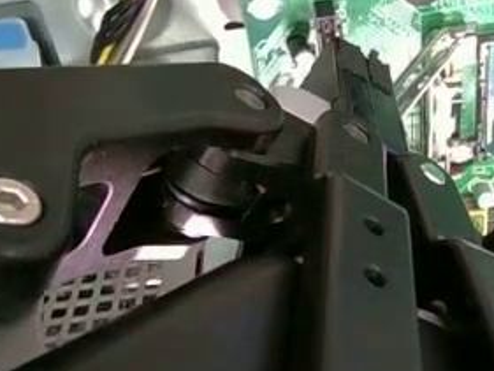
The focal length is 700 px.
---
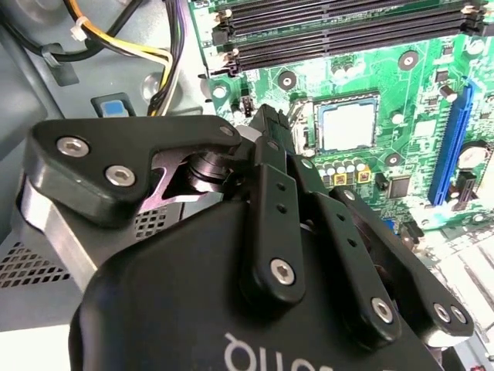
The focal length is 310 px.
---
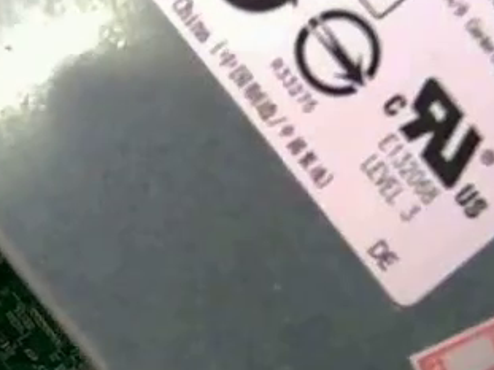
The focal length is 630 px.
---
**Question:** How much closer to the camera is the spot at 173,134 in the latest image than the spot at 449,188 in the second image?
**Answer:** 0.202 m

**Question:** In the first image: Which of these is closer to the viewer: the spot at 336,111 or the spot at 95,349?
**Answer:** the spot at 95,349

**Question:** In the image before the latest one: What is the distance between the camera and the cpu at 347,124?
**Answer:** approx. 0.208 m

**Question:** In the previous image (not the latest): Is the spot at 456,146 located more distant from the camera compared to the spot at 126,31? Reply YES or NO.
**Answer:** YES

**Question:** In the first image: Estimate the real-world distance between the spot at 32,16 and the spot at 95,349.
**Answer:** approx. 0.158 m

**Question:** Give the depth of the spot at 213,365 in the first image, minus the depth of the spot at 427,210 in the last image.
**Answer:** 0.028 m

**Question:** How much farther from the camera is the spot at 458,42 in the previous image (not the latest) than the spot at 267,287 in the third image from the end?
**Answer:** 0.093 m

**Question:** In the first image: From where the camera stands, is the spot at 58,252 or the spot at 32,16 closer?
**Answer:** the spot at 58,252

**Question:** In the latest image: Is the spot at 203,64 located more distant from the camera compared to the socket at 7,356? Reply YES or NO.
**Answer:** NO

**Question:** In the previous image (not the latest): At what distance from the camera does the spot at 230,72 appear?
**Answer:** approx. 0.176 m

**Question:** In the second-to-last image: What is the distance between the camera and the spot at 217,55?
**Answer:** approx. 0.168 m

